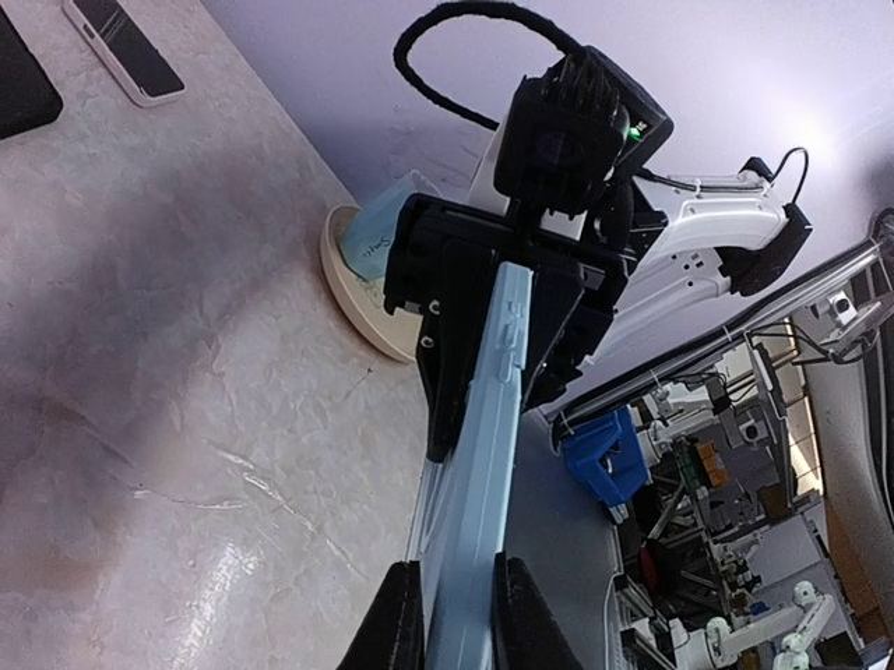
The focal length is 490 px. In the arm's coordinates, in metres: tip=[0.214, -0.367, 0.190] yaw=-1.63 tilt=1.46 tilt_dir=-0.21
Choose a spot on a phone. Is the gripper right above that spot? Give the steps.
Phone: pixel (150, 83)
Spot straight below the gripper: (124, 643)
Error right in the picture ≈ -0.214 m, ignoring height (the point only appears right of the landing spot because of the viewpoint)
Error up in the picture ≈ 0.358 m
Picture right, in the arm's axes = (cos(yaw), sin(yaw)) = (cos(-1.63), sin(-1.63)) = (-0.059, -0.998)
Picture up, in the arm's axes = (-sin(yaw), cos(yaw)) = (0.998, -0.059)
Move = error right * picture right + error up * picture up = -0.214 * (-0.059, -0.998) + 0.358 * (0.998, -0.059) = (0.370, 0.192) m
Target = tip + move = (0.214, -0.367) + (0.370, 0.192) = (0.584, -0.175) m
Length of the move = sqrt(0.370^2 + 0.192^2) = 0.417 m
Lined up (within 0.02 m)? 0.417 >= 0.02, so no
